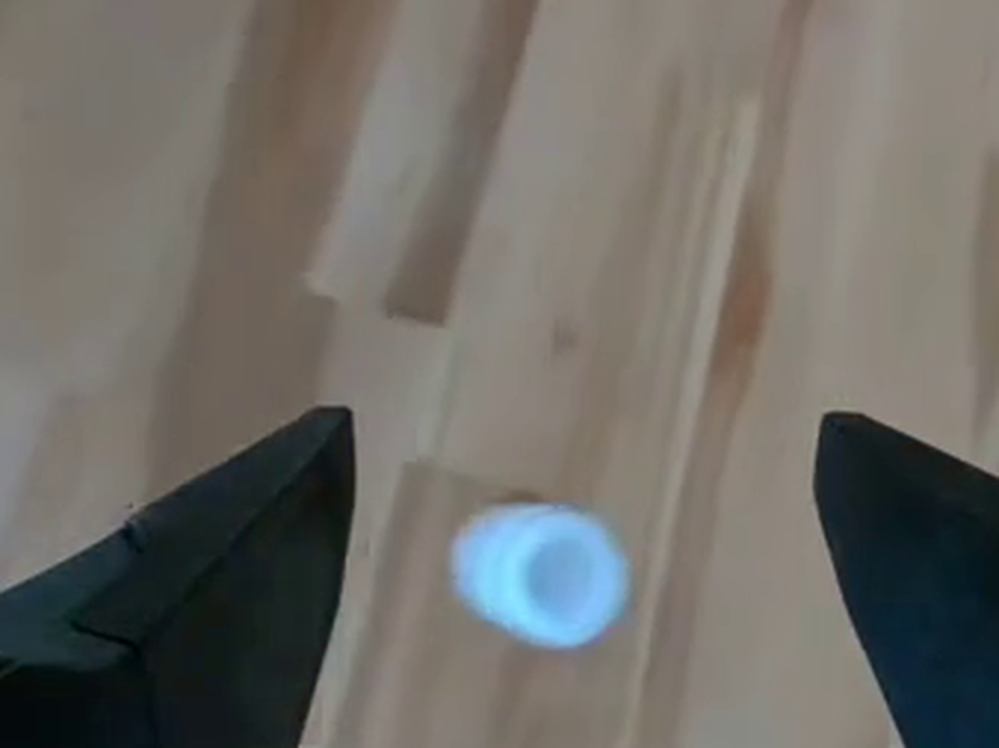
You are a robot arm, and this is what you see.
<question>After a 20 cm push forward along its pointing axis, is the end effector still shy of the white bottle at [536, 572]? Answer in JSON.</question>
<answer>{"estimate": false}</answer>
